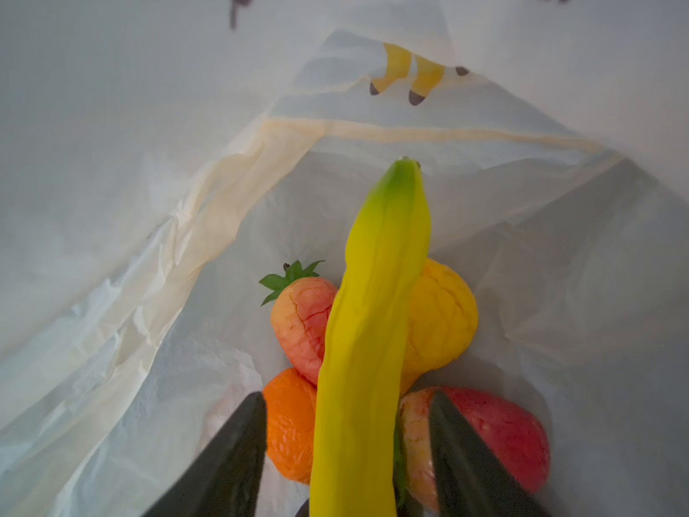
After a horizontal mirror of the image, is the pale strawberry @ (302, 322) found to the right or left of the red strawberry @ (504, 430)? right
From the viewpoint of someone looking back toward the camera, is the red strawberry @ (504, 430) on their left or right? left
